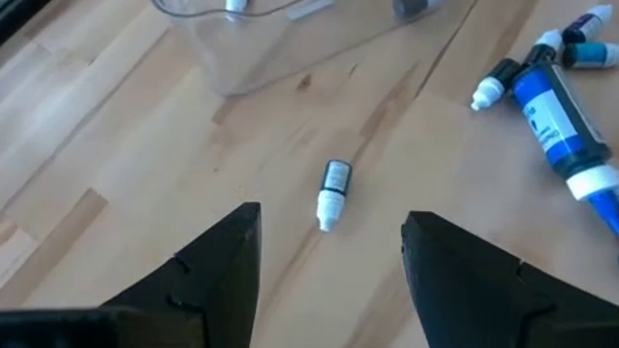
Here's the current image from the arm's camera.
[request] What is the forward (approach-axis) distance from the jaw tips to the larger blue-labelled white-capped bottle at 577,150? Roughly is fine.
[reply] 17 cm
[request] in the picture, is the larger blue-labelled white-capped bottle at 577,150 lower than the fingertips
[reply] no
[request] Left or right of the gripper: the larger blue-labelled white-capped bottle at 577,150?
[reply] right
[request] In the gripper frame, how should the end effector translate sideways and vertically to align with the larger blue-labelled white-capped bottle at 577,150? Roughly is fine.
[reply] right: 17 cm; down: 4 cm
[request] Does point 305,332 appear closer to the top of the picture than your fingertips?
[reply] no
